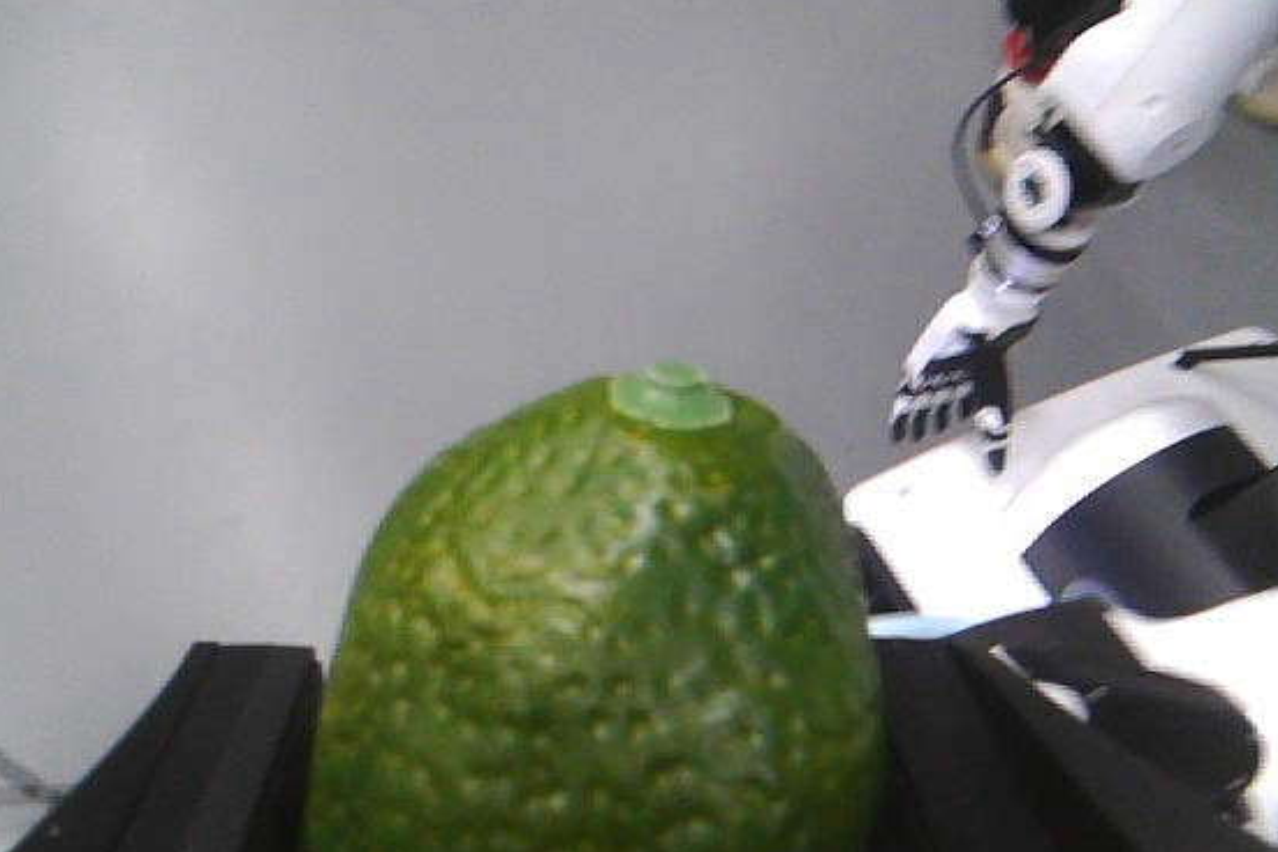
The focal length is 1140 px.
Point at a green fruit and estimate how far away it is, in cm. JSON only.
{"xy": [598, 758], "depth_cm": 9.4}
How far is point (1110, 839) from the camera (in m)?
0.082
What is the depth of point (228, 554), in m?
1.240
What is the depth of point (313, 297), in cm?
142.9
